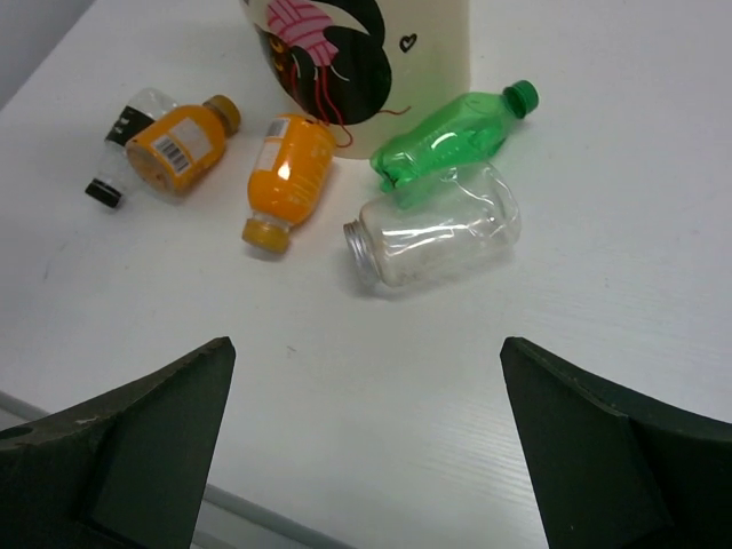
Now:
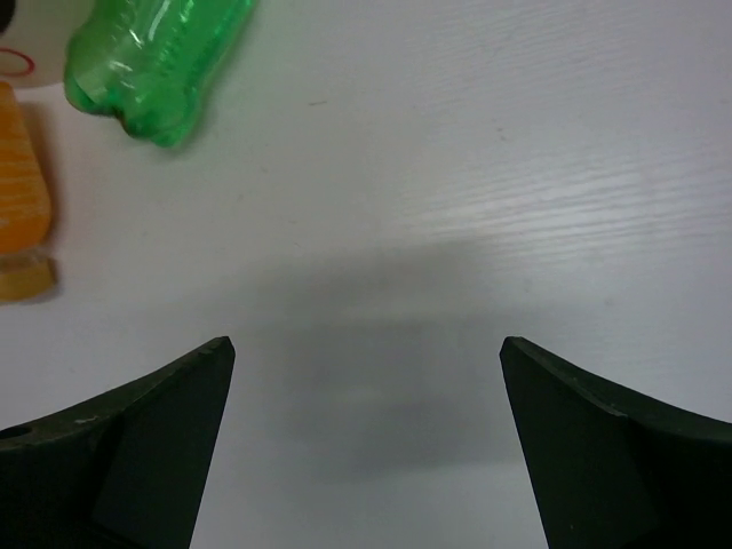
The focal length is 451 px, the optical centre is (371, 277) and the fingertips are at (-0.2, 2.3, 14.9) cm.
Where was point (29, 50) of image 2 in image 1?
[355, 135]
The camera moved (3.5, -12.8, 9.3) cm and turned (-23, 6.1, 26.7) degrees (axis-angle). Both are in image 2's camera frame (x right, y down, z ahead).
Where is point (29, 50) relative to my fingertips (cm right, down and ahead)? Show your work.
In image 1: (355, 135)
Lens distortion: small
Corrected for the turn = (355, 135) rotated by (23, -6.1, -26.7) degrees = (170, -61)
Disparity in x = 170 - 29 = 141 px
Pixels from centre = 170 - 371 = -201 px
Depth = (focal length * move right - pixels from centre * move ahead) / disparity = (451 * 3.5 - (-201) * 9.3) / 141 = (1578.5 - (-1869.3)) / 141 = 3447.8 / 141 = 24.5 cm
Right of the camera: about -18.8 cm
Down from the camera: about -12.5 cm
From the fingertips = (right, down, depth) - fingertips = (-18.8, -12.5, 24.5) - (-0.2, 2.3, 14.9) = (-18.6, -14.8, 9.6) cm
If I closed now, would that point be between the fingertips? no
